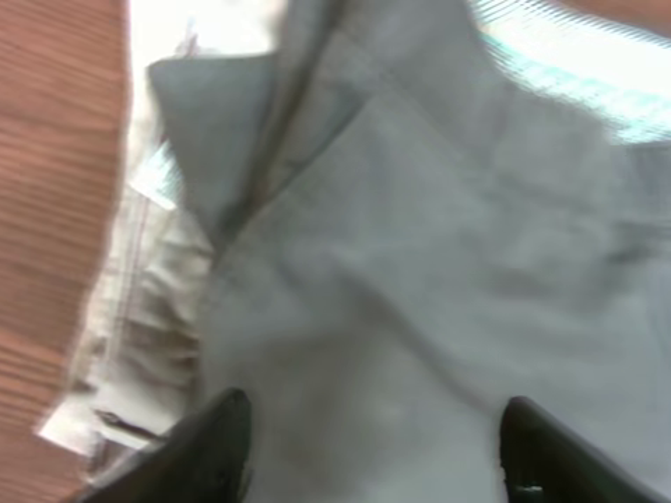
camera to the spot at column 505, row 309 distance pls 20.8 centimetres.
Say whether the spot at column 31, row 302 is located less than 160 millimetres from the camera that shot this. No.
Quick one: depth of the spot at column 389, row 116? 20.7 centimetres.
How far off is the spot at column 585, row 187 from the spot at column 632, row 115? 3.6 centimetres.
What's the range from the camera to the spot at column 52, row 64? 24.8 centimetres.
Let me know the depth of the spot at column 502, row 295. 20.8 centimetres.
